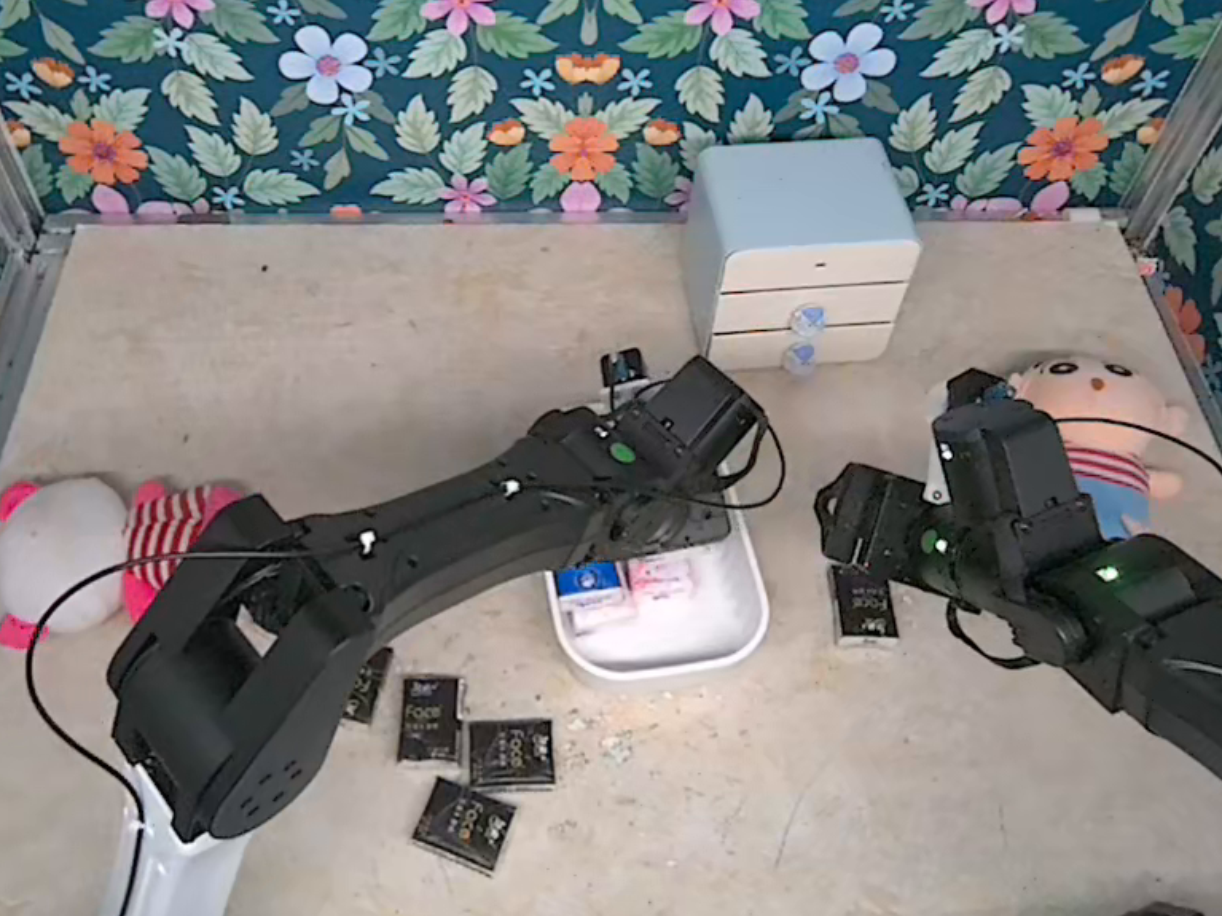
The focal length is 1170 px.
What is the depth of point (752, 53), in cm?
111.7
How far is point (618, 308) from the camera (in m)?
1.16
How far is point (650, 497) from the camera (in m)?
0.66
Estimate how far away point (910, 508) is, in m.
0.75
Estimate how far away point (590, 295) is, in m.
1.17
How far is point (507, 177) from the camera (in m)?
1.23
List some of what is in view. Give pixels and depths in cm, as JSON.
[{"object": "black Face tissue pack bottom", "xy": [459, 819], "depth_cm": 82.5}, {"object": "black Face tissue pack", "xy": [520, 749], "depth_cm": 85.6}, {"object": "black Face tissue pack", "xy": [427, 732], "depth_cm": 86.7}]
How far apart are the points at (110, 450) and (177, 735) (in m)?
0.59
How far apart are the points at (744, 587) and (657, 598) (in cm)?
7.8
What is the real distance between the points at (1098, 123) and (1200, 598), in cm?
73.6
